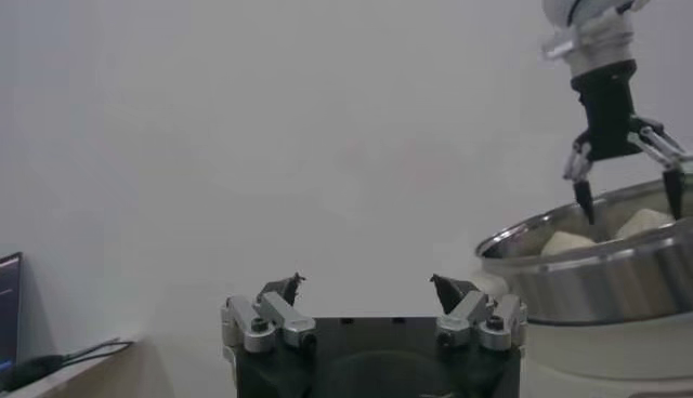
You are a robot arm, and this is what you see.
<question>Could you tell me how far apart the shiny steamer located at <606, 276> and the spot at <156, 54> really are?
A. 15.5 inches
B. 52.3 inches
C. 28.5 inches</question>
<answer>C</answer>
<question>Is the separation between the shiny steamer located at <606, 276> and the camera under 9 inches?
A. No
B. Yes</question>
<answer>A</answer>
<question>Depth of the spot at <523, 219> from the viewer?
A. 23.9 inches
B. 12.1 inches</question>
<answer>A</answer>
